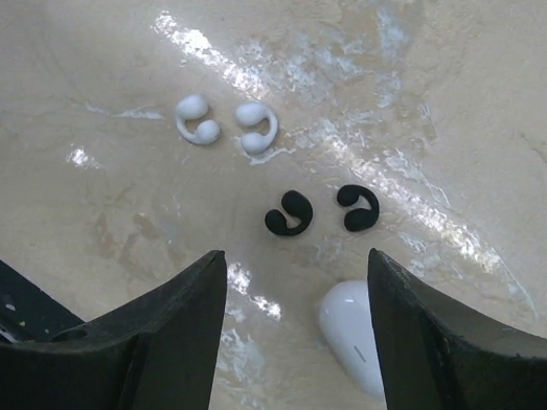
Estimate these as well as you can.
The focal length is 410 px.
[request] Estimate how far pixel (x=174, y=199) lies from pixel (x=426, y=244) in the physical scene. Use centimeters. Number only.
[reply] 14.7
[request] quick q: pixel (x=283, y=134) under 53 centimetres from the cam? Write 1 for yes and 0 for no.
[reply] 1
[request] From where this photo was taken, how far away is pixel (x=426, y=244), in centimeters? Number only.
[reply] 22.9
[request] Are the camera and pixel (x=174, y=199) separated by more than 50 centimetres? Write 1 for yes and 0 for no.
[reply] 0
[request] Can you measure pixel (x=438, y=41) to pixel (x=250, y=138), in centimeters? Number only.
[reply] 12.1
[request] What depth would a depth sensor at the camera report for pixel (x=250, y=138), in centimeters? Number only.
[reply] 22.7
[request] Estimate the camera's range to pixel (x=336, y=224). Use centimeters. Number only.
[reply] 23.3
